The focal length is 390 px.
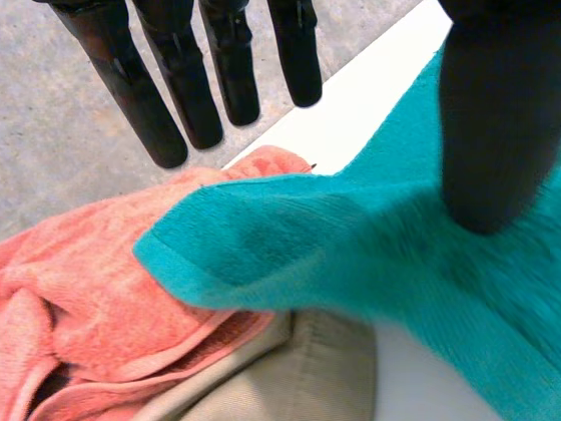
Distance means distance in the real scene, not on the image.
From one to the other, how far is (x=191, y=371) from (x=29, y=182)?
459 mm

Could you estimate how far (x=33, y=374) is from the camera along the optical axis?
193 millimetres

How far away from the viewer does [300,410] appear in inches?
6.20

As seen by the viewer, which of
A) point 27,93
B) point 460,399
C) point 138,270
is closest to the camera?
point 460,399

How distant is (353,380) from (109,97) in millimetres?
489

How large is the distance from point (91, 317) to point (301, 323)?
111 millimetres

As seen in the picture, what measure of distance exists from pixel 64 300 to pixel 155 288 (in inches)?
2.27

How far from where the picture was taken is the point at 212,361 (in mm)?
168

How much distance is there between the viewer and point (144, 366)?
0.575 ft

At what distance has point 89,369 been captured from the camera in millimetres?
189

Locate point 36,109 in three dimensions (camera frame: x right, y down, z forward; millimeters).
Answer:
(-303, -126, 495)

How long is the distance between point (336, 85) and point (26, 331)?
48.1 centimetres

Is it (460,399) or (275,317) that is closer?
(460,399)

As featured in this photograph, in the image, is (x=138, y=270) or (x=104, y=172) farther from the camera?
(x=104, y=172)

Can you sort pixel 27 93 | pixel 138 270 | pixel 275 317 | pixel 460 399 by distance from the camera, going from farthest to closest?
pixel 27 93, pixel 138 270, pixel 275 317, pixel 460 399

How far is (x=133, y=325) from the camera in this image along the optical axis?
19.5cm

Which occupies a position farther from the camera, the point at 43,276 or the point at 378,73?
the point at 378,73

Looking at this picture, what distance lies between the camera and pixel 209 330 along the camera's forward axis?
0.17m

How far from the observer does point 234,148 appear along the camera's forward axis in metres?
0.57

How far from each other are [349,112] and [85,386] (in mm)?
393

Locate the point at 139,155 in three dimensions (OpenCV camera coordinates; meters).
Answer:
(-0.195, -0.076, 0.551)

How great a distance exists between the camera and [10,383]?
196 mm

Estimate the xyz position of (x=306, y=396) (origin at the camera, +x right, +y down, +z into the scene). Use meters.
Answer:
(0.010, 0.075, 0.160)
